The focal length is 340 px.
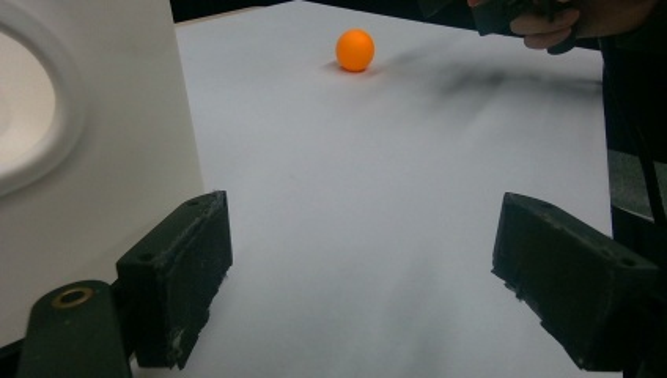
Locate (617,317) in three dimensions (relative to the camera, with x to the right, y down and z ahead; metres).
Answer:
(0.054, 0.024, 0.064)

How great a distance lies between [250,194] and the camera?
19.9 centimetres

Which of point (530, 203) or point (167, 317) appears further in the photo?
point (530, 203)

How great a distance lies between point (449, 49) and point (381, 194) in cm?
32.1

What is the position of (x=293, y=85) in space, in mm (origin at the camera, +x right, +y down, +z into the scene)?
(-38, -98, 325)

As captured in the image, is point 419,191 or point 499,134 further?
point 499,134

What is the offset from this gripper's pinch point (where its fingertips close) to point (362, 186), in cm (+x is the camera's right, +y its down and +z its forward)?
(0.8, -0.9, 9.7)

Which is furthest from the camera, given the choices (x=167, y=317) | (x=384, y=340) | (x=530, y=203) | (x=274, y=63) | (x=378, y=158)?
(x=274, y=63)

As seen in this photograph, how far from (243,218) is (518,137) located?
0.221m

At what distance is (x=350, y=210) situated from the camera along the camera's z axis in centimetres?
19.3

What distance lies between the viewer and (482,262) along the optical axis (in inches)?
6.62

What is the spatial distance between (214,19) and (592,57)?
52.3 centimetres

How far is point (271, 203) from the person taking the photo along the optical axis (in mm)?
193

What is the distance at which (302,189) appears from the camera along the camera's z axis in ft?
0.673

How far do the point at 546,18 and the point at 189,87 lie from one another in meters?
0.317

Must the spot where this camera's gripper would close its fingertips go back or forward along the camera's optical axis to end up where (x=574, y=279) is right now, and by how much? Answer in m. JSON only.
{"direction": "back", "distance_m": 0.043}

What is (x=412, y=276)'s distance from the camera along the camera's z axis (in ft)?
0.523

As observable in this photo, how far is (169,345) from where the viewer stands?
6.3 cm

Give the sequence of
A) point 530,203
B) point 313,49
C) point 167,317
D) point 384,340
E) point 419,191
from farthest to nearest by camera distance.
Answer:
point 313,49 > point 419,191 > point 384,340 > point 530,203 > point 167,317

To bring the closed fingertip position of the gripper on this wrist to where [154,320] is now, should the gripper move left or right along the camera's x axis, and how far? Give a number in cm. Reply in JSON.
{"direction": "left", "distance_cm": 4.3}

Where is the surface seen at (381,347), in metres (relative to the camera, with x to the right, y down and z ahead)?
(0.018, 0.061, 0.132)

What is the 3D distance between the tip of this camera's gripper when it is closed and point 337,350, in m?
0.057

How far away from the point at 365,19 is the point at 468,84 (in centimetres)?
26.1

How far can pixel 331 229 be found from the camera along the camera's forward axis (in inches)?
7.10

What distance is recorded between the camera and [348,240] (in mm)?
175

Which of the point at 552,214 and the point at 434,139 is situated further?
the point at 434,139

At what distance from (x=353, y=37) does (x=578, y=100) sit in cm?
23.2
